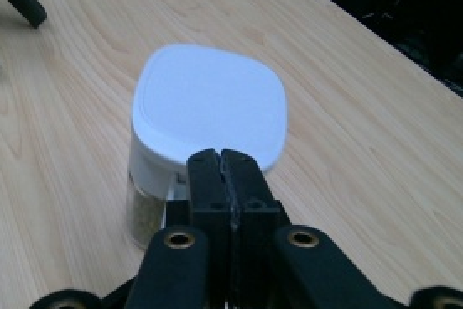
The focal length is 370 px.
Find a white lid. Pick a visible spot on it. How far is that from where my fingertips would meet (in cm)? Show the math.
Where the fingertips would meet: pixel (216, 175), depth: about 11.2 cm
White lid: pixel (193, 108), depth: about 16.6 cm
Ahead = object depth - fingertip depth = 16.6 - 11.2 = 5.4 cm
Right of the fingertips: about -0.6 cm
Down from the fingertips: about -2.7 cm
Straight-line distance = sqrt(ahead^2 + right^2 + down^2) = sqrt(5.4^2 + (-0.6)^2 + (-2.7)^2) = 6.1 cm
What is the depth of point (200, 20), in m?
0.445
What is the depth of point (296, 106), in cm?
37.1
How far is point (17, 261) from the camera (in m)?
0.227
